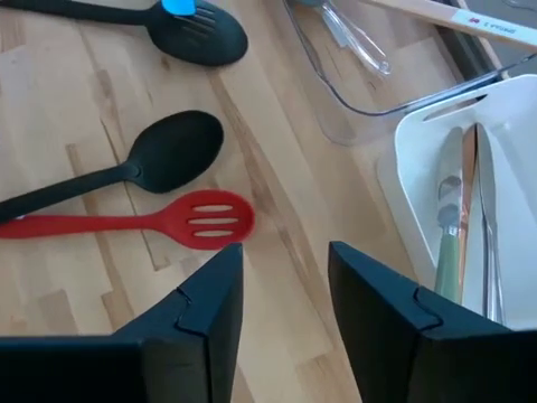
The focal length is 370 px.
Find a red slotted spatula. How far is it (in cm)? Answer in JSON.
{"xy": [206, 219], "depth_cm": 34.5}
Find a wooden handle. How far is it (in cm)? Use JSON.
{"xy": [462, 20], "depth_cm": 28.2}
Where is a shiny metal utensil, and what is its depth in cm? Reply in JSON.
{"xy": [484, 179], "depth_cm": 32.7}
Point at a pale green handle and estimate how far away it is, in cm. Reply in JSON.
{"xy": [452, 289], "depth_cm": 26.9}
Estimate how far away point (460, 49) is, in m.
0.362
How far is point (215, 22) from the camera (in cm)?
36.6
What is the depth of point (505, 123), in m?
0.337
